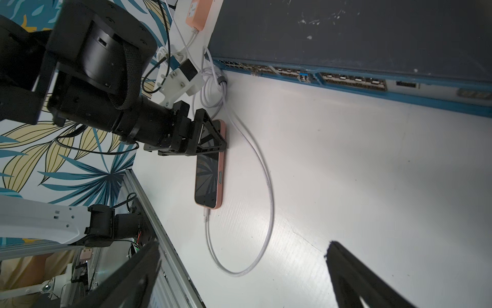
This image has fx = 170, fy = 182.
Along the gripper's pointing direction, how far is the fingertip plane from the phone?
It's 200 mm.
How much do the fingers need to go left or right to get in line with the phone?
For the phone: 63 mm to the left.
